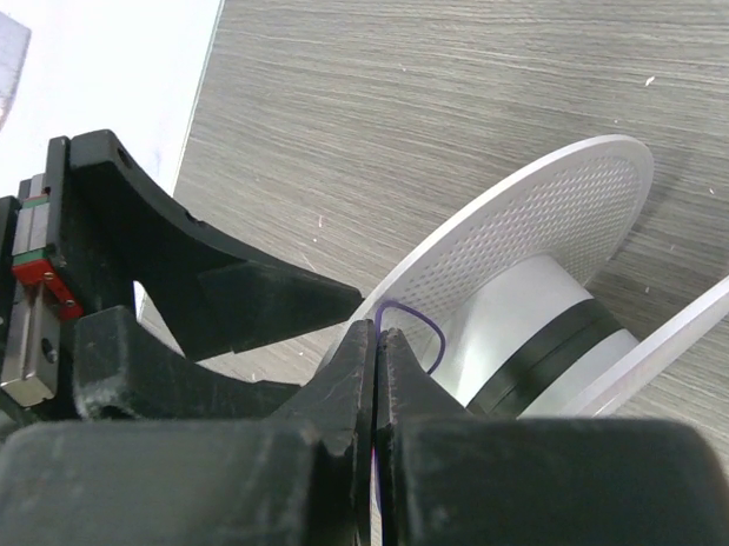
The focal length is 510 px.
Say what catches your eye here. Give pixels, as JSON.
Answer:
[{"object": "thin purple cable", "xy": [408, 308]}]

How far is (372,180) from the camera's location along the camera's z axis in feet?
1.380

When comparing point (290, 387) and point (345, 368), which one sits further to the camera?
point (290, 387)

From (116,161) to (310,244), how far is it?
30.9cm

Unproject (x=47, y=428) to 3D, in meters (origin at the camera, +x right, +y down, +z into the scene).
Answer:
(-0.022, 0.011, 0.036)

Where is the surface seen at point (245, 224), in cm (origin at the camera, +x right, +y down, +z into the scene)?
(-11.9, -4.9, 52.1)

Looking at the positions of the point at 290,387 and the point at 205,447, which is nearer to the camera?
the point at 205,447

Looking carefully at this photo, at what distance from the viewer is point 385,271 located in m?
0.406

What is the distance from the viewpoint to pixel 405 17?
411mm

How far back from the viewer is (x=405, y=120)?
40.4 cm

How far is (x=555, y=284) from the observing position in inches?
7.90

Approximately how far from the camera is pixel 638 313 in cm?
28.8

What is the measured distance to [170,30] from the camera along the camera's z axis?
629mm

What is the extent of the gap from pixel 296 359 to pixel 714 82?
0.368 meters

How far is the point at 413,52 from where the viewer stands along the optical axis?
15.86 inches

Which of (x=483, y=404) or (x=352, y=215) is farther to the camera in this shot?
(x=352, y=215)

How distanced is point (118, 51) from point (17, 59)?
0.596m

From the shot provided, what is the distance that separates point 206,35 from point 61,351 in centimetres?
55.9
